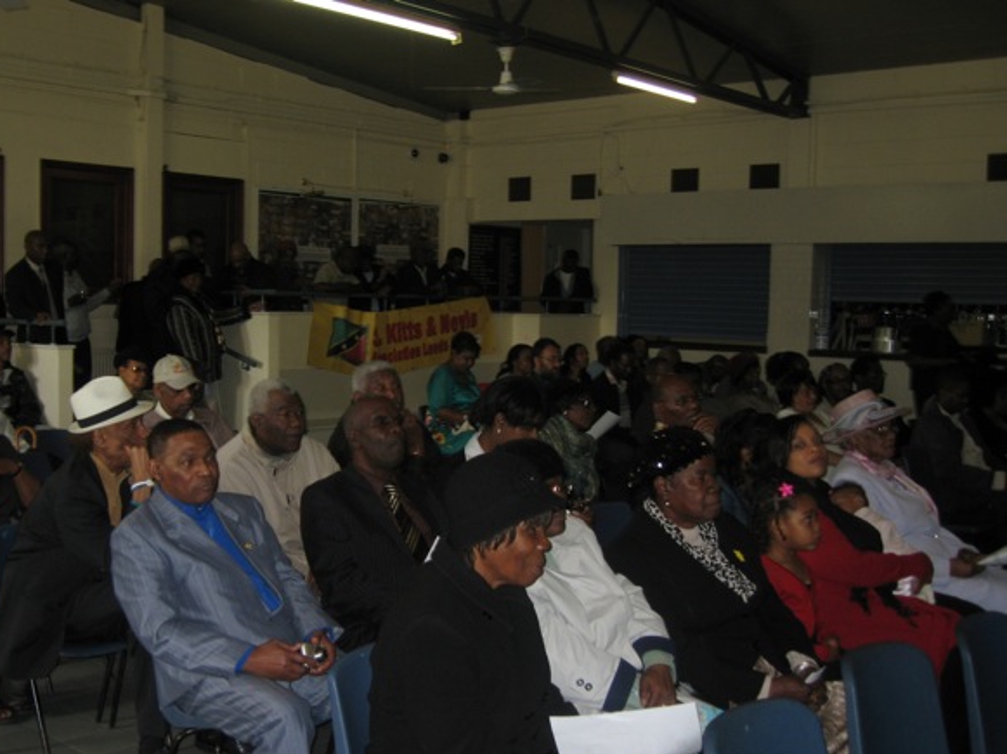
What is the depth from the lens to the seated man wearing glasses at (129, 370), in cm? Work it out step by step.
Edges: (116, 353), (147, 388)
Actual size parallel to the image plane ≈ 24.6 cm
Size in the image = √((147 − 116)² + (388 − 353)²) = 47 px
Focal length ≈ 1240 px
Distance = focal length × actual size / size in the image = 1240 × 24.6 / 47 = 649.0 cm
